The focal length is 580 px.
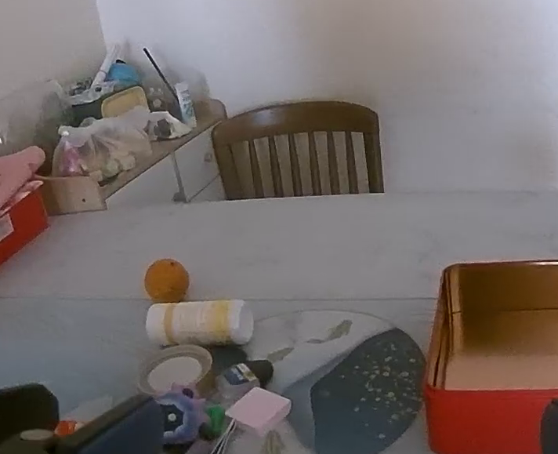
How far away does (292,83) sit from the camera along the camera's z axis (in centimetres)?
151.0

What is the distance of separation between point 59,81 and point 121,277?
860 mm

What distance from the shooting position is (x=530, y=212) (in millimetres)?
723

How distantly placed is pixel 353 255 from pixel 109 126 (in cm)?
71.3

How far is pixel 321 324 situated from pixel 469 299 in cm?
15.2

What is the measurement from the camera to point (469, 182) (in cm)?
145.9

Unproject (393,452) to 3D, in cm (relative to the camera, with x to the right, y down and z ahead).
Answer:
(8.2, 16.6, 40.4)

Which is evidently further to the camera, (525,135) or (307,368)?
(525,135)

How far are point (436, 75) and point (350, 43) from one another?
22.8cm

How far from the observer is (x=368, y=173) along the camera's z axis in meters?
1.426

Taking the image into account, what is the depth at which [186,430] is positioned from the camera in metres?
0.430

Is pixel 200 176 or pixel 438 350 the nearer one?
pixel 438 350

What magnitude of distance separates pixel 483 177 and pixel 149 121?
86.0 centimetres

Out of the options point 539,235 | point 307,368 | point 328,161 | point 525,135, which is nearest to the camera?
point 307,368

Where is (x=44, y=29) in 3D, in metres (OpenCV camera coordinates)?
(-0.620, -0.516, 1.379)

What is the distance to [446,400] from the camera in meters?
0.363

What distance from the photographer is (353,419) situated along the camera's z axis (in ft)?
1.464

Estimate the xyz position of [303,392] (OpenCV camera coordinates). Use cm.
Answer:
(2.0, 14.3, 49.4)

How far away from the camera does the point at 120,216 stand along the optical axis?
103.2 cm

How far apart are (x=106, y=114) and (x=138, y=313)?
0.790m

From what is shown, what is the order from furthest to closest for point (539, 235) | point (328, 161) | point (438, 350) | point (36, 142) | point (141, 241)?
point (328, 161), point (36, 142), point (141, 241), point (539, 235), point (438, 350)

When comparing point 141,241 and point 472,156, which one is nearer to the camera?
point 141,241

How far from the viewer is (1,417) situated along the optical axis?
15.3 centimetres
